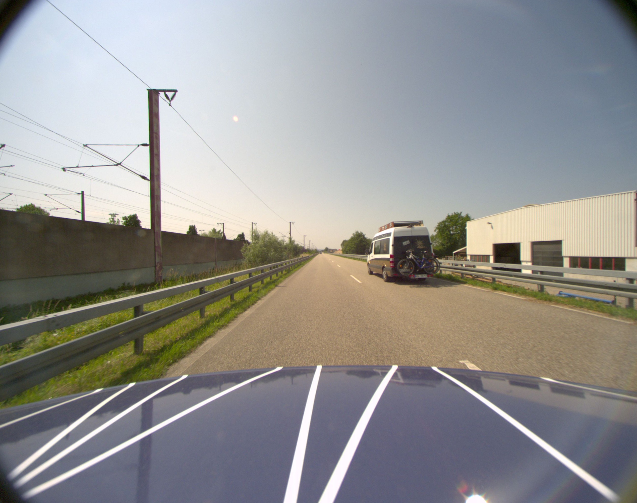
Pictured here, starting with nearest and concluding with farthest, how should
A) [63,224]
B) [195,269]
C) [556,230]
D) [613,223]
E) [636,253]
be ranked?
[63,224] → [195,269] → [636,253] → [613,223] → [556,230]

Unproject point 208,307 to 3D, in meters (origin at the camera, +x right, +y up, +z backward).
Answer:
(-2.67, -1.27, -5.34)

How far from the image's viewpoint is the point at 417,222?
9682mm

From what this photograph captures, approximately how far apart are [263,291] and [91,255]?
7579mm

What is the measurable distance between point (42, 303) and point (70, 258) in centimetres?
180

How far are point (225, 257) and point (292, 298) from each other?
56.1 ft

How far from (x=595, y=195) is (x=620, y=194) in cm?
177

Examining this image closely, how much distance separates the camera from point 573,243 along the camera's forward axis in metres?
24.2

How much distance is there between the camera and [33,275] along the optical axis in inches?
303

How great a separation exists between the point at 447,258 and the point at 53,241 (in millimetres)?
14248

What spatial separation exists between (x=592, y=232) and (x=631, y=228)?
2.69 m

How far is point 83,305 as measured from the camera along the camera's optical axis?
8.62m

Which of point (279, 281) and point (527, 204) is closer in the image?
point (279, 281)

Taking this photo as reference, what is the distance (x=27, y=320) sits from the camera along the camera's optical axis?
6.58 m

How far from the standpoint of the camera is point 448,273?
24.3 ft

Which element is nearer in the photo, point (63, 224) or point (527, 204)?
point (63, 224)

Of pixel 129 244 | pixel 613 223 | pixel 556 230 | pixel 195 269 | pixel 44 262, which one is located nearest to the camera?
pixel 44 262

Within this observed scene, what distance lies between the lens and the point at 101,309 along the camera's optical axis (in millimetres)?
7741

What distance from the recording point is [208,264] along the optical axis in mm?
19536

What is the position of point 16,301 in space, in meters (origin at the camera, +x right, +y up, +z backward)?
(-9.81, -1.54, -7.23)

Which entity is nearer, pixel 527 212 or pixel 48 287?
pixel 48 287

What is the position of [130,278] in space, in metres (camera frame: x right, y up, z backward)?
(-9.78, -1.25, -11.56)

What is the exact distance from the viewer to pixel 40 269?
7.88 m
